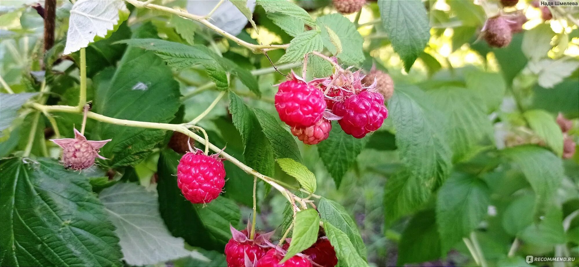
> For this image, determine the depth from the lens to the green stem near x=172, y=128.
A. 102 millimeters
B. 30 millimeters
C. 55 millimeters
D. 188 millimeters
D. 188 millimeters
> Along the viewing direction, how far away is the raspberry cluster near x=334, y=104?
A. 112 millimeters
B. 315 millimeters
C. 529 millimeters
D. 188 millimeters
D. 188 millimeters
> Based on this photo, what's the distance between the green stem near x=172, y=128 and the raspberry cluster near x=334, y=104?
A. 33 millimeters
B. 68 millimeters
B. 68 millimeters
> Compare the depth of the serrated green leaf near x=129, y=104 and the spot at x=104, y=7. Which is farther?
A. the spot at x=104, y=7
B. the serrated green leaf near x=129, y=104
B. the serrated green leaf near x=129, y=104
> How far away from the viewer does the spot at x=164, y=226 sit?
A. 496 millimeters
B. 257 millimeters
B. 257 millimeters
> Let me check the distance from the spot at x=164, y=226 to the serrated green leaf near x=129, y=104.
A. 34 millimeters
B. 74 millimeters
B. 74 millimeters
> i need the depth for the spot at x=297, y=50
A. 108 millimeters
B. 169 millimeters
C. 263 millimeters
B. 169 millimeters
